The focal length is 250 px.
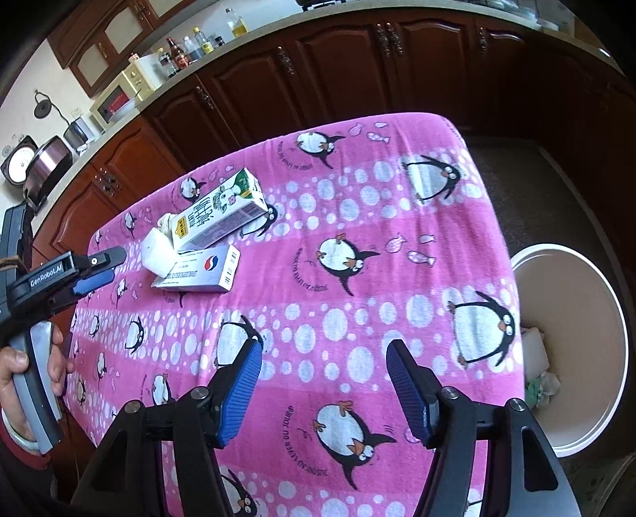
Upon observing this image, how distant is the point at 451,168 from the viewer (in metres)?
0.192

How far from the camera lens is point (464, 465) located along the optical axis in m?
0.041

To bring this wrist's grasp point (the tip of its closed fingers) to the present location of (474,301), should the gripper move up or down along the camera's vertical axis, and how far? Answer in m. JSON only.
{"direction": "up", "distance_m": 0.023}

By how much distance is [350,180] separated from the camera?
0.232m

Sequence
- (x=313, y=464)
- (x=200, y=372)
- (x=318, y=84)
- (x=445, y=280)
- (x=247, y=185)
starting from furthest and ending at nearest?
1. (x=318, y=84)
2. (x=247, y=185)
3. (x=200, y=372)
4. (x=445, y=280)
5. (x=313, y=464)

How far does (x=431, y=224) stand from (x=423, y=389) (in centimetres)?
15.5

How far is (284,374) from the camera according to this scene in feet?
0.570

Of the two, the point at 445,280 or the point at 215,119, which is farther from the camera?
the point at 215,119

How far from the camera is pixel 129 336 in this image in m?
0.260

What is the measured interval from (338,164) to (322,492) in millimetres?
290

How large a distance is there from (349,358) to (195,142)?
132.7cm

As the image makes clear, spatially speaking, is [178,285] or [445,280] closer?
[445,280]

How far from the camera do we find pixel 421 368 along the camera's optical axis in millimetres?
91

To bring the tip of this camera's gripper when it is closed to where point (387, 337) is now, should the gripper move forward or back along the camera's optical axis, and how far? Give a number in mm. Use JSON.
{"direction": "forward", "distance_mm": 33}

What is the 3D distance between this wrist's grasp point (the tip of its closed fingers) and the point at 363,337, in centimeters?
4.9

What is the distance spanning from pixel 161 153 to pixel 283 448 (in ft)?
4.601

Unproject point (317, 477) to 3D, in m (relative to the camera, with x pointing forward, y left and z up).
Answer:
(0.127, 0.002, -0.132)

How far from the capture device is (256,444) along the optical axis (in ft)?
0.497

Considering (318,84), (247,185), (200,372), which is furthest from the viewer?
(318,84)

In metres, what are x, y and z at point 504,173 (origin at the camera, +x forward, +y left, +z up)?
(0.838, -0.878, 0.521)

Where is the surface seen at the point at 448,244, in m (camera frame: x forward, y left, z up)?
(0.176, -0.103, 0.030)

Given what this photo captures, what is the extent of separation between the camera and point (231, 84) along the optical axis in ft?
2.483

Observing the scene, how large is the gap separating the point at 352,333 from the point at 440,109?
1.187 metres

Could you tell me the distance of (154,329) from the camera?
0.247 m

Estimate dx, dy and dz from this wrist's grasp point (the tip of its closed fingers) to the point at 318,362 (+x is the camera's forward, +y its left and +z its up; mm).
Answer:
(41, 2, -21)

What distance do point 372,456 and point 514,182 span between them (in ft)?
4.071

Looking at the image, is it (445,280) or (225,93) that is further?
(225,93)
